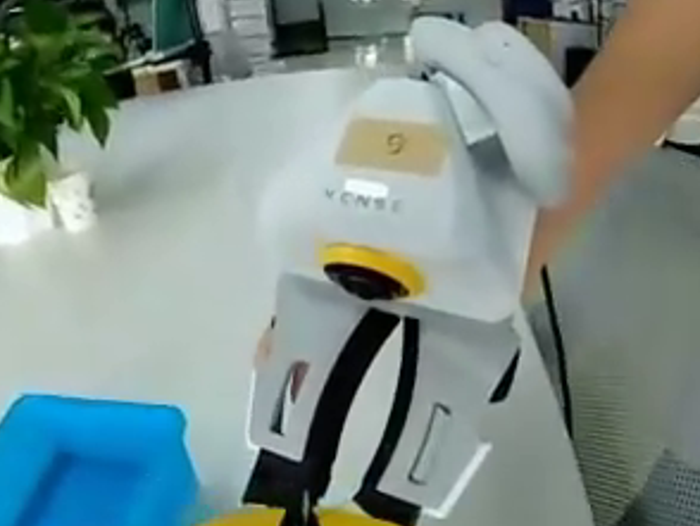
Along the viewing direction, how far away is the surface at x=167, y=443? Spell it out. -> Nine inches.
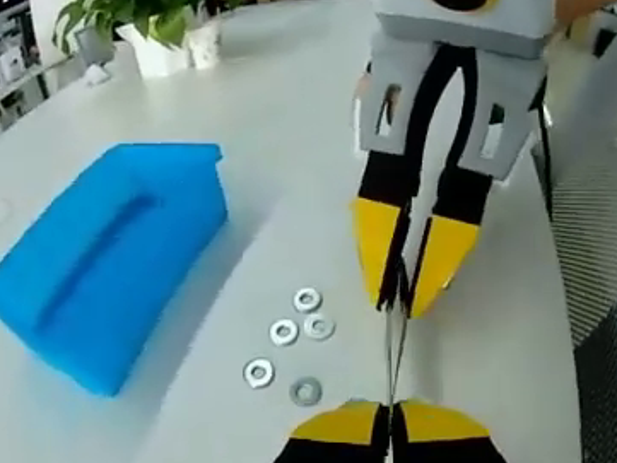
Along the viewing direction, how far away is the surface at x=170, y=308? Spell it out. -> Eight inches.
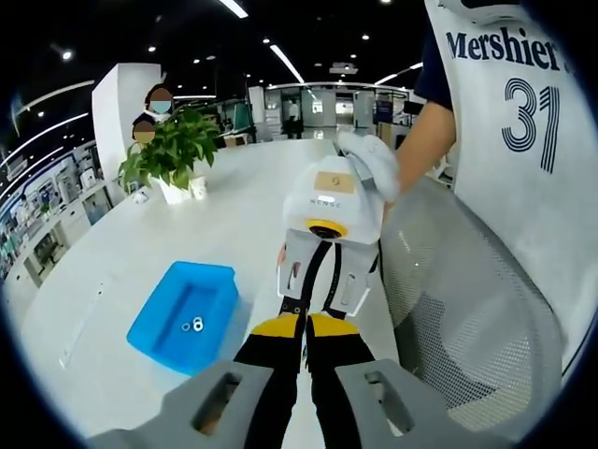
Along the viewing direction, how far away is the surface at x=227, y=238? Spell it out. -> Seventeen inches.
